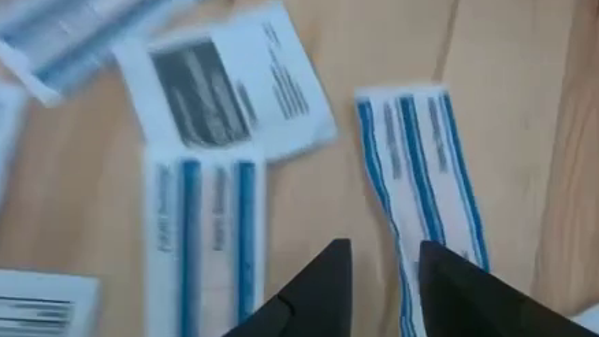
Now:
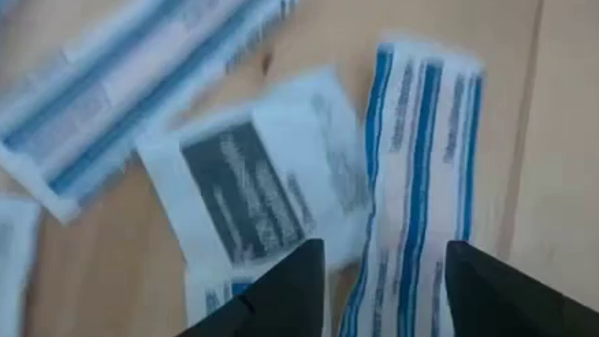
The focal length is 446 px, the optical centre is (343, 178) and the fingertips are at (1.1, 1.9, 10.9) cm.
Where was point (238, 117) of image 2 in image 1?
[202, 35]
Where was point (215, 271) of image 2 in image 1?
[170, 152]
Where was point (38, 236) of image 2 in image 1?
[24, 117]
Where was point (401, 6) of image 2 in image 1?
out of view
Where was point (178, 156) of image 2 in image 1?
[149, 63]
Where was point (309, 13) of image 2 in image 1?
out of view
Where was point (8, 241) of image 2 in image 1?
out of view
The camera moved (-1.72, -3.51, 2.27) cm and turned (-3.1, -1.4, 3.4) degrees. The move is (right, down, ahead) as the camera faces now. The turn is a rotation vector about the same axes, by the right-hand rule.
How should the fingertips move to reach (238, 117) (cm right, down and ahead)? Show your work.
Match in image 1: (202, 35)
Lens distortion: small
Corrected for the turn = (202, 35) rotated by (3.1, 1.4, -3.4) degrees = (202, 18)
Shift in y = 18 - 117 = -99 px
Pixels from centre = 18 - 178 = -160 px
Depth = (focal length * move down - pixels from centre * move ahead) / shift = (446 * (-3.51) - (-160) * 2.27) / (-99) = (-1565.46 - (-363.2)) / (-99) = -1202.26 / (-99) = 12.1 cm
Right of the camera = (x - centre x) * depth / focal length = (238 - 343) * 12.1 / 446 = -2.8 cm
Down from the camera = (y - centre y) * depth / focal length = (117 - 178) * 12.1 / 446 = -1.7 cm
Offset = (right, down, depth) - fingertips = (-2.8, -1.7, 12.1) - (1.1, 1.9, 10.9) = (-3.9, -3.6, 1.2) cm
Would the fingertips close on that exact spot? no
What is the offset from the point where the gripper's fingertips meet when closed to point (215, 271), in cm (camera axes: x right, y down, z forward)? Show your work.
Match in image 1: (170, 152)
Lens distortion: small
Corrected for the turn = (170, 152) rotated by (3.1, 1.4, -3.4) degrees = (180, 138)
Shift in y = 138 - 271 = -133 px
Pixels from centre = 138 - 178 = -40 px
Depth = (focal length * move down - pixels from centre * move ahead) / shift = (446 * (-3.51) - (-40) * 2.27) / (-133) = (-1565.46 - (-90.8)) / (-133) = -1474.66 / (-133) = 11.1 cm
Right of the camera = (x - centre x) * depth / focal length = (215 - 343) * 11.1 / 446 = -3.2 cm
Down from the camera = (y - centre y) * depth / focal length = (271 - 178) * 11.1 / 446 = 2.3 cm
Offset = (right, down, depth) - fingertips = (-3.2, 2.3, 11.1) - (1.1, 1.9, 10.9) = (-4.3, 0.4, 0.2) cm
Would the fingertips close on that exact spot? maybe
